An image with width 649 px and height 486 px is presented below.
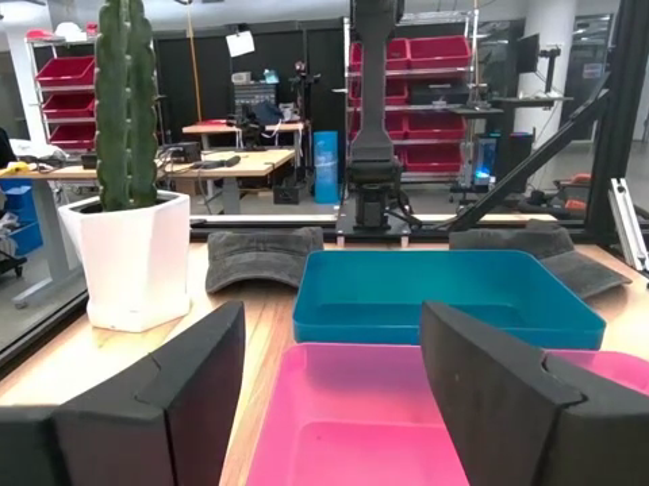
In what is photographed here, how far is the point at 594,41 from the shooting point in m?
3.646

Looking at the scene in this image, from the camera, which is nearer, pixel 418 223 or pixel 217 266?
pixel 217 266

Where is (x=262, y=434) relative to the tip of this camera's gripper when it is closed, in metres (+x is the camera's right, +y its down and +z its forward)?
(-0.040, 0.094, 0.146)

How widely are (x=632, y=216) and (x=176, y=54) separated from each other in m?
3.876

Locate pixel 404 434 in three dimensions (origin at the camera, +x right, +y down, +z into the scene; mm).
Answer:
(62, 150, 344)

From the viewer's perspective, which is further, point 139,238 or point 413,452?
point 139,238

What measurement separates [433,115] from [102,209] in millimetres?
3328

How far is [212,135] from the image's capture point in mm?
3411

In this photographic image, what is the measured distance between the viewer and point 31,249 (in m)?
3.295

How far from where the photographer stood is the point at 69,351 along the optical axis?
45.4 centimetres

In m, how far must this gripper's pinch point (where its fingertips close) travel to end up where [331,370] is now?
0.249

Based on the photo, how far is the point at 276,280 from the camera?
588mm

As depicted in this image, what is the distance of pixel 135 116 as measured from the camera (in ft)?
1.525

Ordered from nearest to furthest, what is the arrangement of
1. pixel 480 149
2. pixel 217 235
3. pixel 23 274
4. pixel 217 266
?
pixel 217 266
pixel 217 235
pixel 23 274
pixel 480 149

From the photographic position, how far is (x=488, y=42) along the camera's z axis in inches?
139.23

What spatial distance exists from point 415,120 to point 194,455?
364.0 cm

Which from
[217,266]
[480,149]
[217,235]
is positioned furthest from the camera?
[480,149]

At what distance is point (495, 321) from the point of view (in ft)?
1.660

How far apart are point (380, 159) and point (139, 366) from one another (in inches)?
26.78

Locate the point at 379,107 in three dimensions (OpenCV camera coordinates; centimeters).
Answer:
(8.9, -22.4, 73.0)

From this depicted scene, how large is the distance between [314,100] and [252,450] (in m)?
3.739

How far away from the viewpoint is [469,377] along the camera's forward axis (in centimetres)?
8.3

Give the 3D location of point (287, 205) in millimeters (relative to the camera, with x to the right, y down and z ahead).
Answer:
(-227, -223, 2620)

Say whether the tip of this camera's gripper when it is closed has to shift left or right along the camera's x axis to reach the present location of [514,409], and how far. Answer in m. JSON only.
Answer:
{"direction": "right", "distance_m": 0.027}

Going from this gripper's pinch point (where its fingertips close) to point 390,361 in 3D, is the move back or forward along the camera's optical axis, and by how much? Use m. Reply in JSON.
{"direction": "forward", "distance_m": 0.232}

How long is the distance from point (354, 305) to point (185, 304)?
21.1cm

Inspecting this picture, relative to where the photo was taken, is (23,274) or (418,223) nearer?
(418,223)
